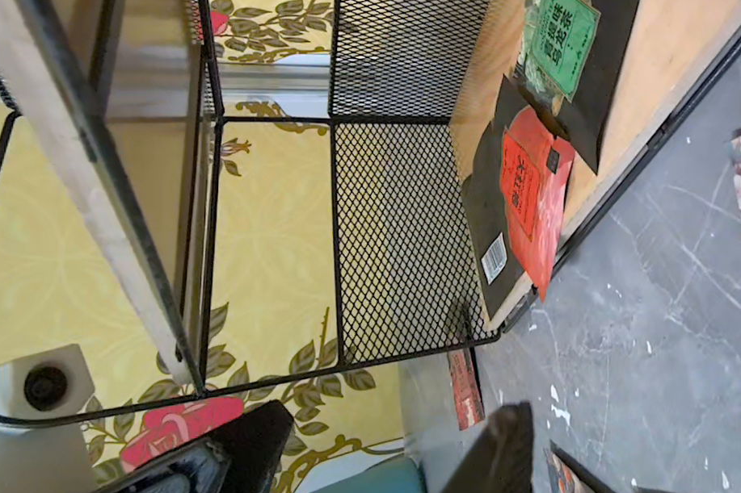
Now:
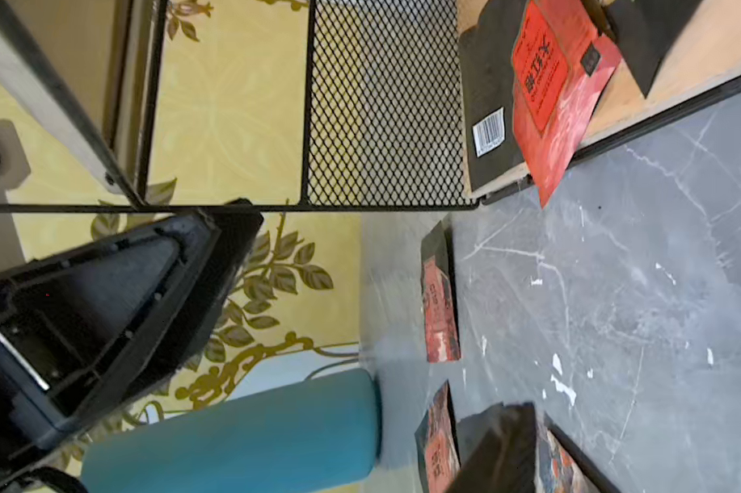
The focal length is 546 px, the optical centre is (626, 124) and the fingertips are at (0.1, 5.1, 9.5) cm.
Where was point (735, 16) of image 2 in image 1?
[638, 87]
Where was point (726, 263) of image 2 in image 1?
[648, 269]
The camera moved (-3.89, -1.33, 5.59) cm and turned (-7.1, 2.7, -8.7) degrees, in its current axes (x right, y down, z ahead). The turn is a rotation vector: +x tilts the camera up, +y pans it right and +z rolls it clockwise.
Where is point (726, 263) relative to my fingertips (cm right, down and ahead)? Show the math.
Same point in image 1: (648, 269)
Lens distortion: small
Without the rotation = (648, 269) rotated by (7.1, -2.7, 8.7) degrees = (606, 198)
Shift in x = 606 - 726 = -120 px
Pixels from centre = 606 - 626 = -20 px
Depth = (focal length × move right - pixels from centre × move ahead) / shift = (546 × (-3.89) - (-20) × 5.59) / (-120) = (-2123.94 - (-111.8)) / (-120) = -2012.14 / (-120) = 16.8 cm
Right of the camera ≈ 3.1 cm
Down from the camera ≈ 4.0 cm
From the fingertips = (right, down, depth) - fingertips = (3.1, 4.0, 16.8) - (0.1, 5.1, 9.5) = (3.0, -1.1, 7.3) cm
Between the fingers? no
